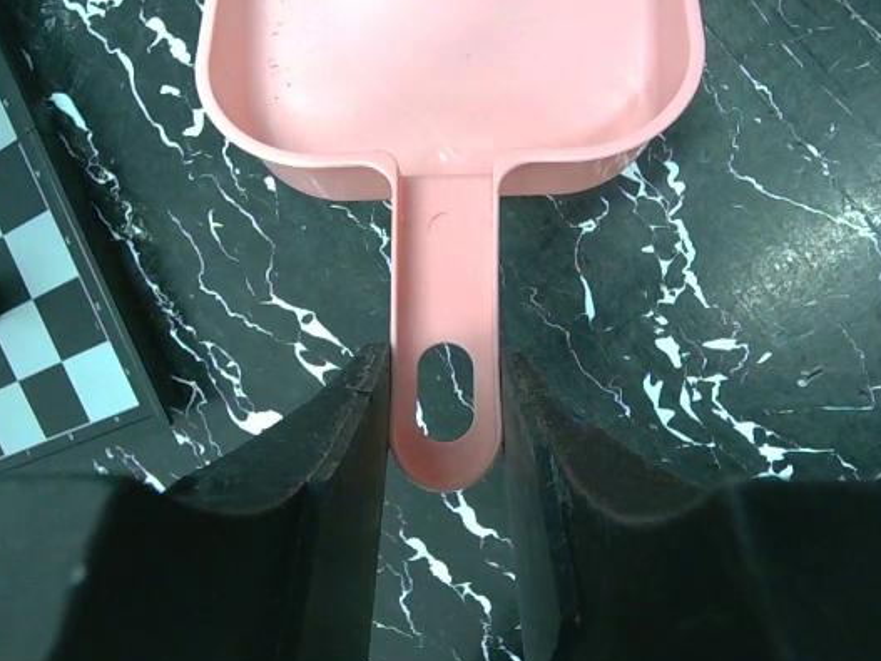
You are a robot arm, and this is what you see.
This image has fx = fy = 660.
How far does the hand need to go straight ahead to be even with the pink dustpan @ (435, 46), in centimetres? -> 7.5 cm from the fingertips.
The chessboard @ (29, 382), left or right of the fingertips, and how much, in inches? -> Around 8.9 in to the left.
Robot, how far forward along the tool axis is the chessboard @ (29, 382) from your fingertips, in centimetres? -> Still 10.1 cm.
